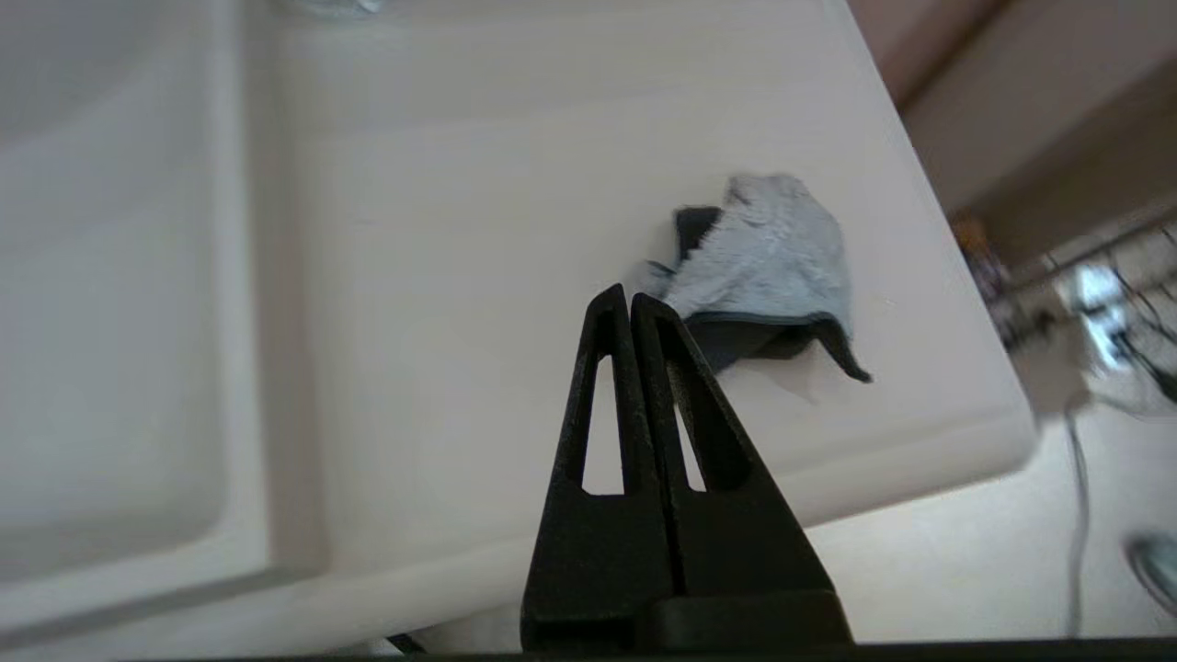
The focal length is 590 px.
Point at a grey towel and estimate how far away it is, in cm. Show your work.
Pixel: (758, 283)
Opposite edges: (647, 266), (848, 280)
Size in the image = sqrt((848 - 647)^2 + (280 - 266)^2) = 201 px
Actual size: about 10.1 cm
Distance = focal length * actual size / size in the image = 590 * 10.1 / 201 = 29.6 cm
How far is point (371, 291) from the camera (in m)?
0.304
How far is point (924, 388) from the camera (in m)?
0.325
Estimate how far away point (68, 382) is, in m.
0.307
